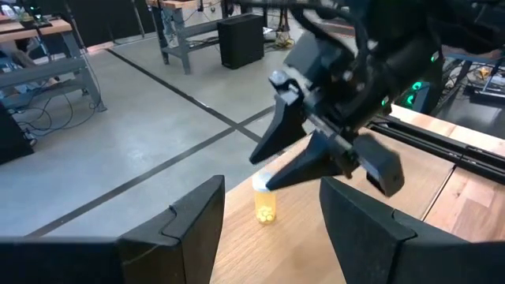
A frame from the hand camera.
the small yellow medicine bottle at (263, 196) ahead of fingertips along the gripper's axis ... 145 millimetres
the small yellow medicine bottle at (263, 196) up/down offset (gripper frame) ... 92 millimetres down
